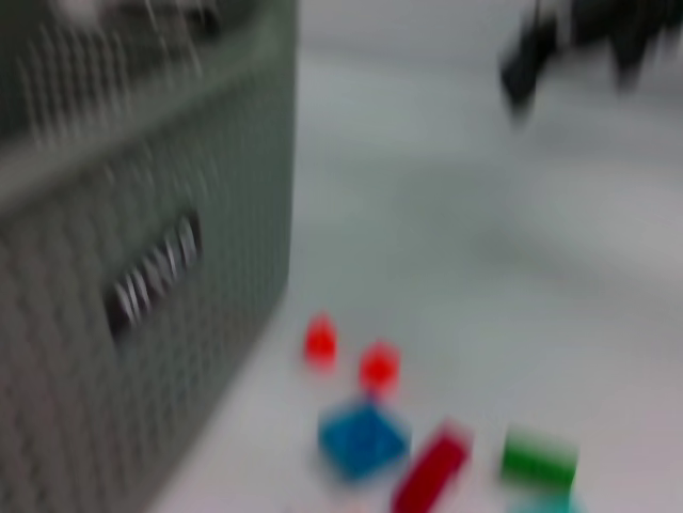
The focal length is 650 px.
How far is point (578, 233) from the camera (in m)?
0.460
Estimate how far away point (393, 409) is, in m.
0.310
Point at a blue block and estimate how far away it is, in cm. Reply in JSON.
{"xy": [361, 438], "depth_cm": 28.3}
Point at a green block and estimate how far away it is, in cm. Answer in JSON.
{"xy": [539, 460], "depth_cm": 28.0}
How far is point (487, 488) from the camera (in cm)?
27.6
